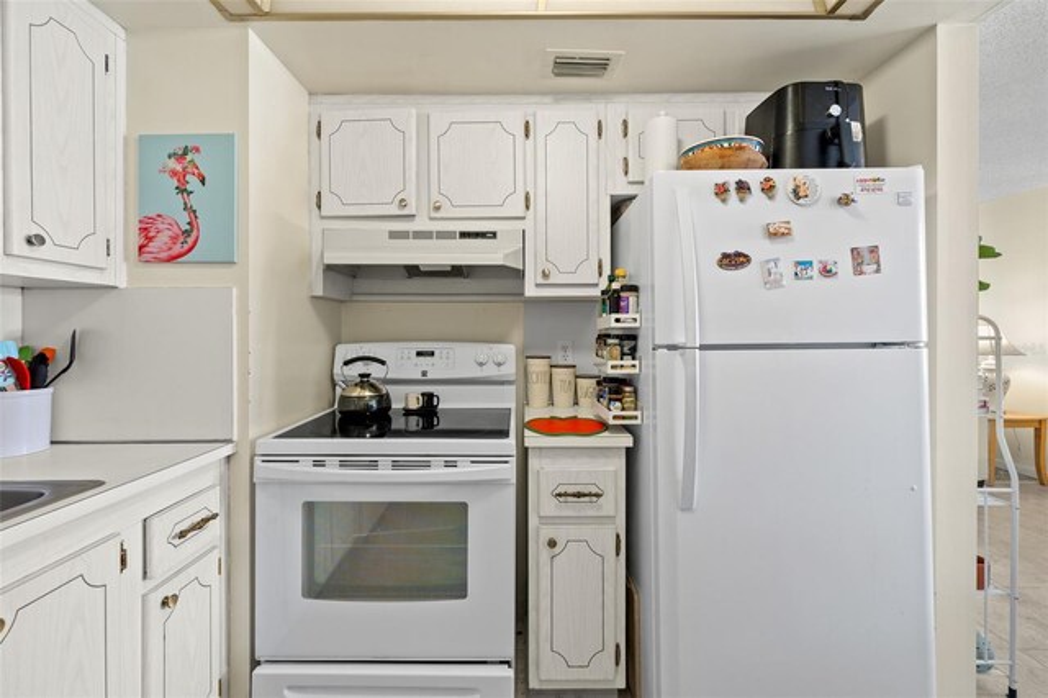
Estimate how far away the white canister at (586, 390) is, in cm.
233.0
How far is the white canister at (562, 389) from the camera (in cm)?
235.4
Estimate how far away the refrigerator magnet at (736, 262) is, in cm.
155.8
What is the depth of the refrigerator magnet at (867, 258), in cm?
155.7
